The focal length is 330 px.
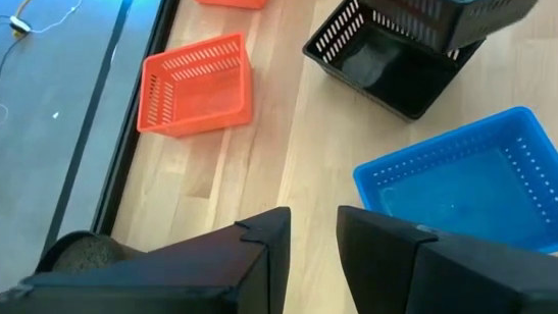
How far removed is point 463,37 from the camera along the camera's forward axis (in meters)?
0.263

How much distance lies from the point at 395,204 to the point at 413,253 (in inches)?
12.20

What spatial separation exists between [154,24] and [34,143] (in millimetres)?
2044

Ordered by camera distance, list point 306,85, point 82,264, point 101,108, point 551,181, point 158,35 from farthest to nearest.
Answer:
point 101,108, point 158,35, point 306,85, point 82,264, point 551,181

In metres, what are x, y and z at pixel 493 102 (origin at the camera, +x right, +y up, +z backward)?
(0.234, 0.060, -0.359)

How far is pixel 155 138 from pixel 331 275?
1.053 feet

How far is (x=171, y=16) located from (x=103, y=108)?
5.448 ft

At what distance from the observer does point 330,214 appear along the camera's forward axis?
37.4cm

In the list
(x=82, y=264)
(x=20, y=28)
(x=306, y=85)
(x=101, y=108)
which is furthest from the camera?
(x=20, y=28)

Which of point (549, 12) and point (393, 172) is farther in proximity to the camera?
point (549, 12)

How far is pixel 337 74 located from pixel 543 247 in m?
0.259

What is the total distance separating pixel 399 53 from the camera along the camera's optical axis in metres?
0.413

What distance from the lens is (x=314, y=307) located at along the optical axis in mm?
347

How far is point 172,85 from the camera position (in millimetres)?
511

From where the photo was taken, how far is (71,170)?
6.225 ft

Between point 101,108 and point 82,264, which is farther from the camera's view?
point 101,108

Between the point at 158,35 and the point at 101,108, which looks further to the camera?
the point at 101,108

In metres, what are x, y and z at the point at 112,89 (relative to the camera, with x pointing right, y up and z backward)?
(-1.010, 0.411, -2.017)

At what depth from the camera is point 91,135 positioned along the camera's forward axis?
76.64 inches

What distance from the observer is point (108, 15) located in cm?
226.2

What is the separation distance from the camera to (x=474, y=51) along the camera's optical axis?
0.383 meters

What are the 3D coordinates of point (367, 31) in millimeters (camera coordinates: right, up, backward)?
(117, 165, -438)

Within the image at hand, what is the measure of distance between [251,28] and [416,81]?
25.7 centimetres
